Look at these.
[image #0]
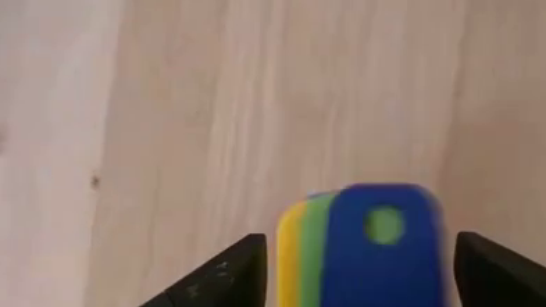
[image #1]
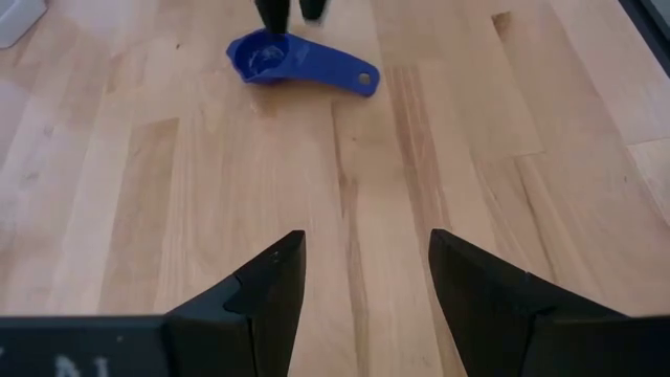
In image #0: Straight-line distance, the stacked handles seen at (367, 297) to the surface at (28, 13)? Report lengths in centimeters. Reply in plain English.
About 19.0 cm, straight-line.
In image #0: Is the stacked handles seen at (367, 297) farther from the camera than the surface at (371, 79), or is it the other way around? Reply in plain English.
The surface at (371, 79) is deeper.
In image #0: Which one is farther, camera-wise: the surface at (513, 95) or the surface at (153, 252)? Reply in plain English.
The surface at (153, 252) is the more distant one.
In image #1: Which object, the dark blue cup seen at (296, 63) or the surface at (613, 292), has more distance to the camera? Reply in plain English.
The dark blue cup seen at (296, 63) is further.
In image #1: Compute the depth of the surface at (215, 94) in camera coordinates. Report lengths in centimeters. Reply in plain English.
Depth: 30.4 cm.
